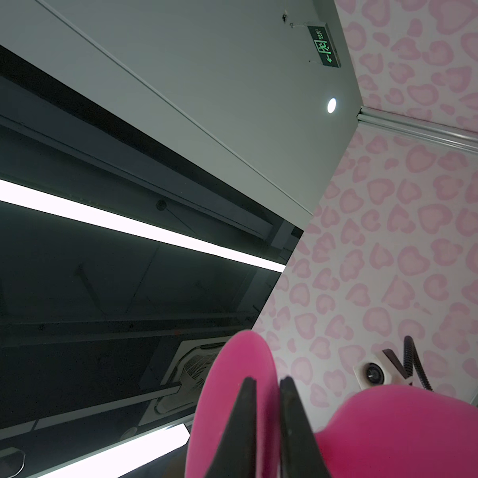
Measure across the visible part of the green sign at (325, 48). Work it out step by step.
Physical size ≈ 28.0 cm
Edges: (317, 26), (332, 66)
Size in the image = √((332 − 317)² + (66 − 26)²) = 43 px
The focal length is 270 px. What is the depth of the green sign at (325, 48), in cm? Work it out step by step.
Depth = focal length × physical size ÷ size in the image = 270 × 28.0 ÷ 43 = 175.8 cm
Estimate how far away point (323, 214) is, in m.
0.839
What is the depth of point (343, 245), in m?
0.786
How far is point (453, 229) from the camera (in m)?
0.645
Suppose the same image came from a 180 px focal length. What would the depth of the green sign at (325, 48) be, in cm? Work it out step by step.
Depth = focal length × physical size ÷ size in the image = 180 × 28.0 ÷ 43 = 117.2 cm
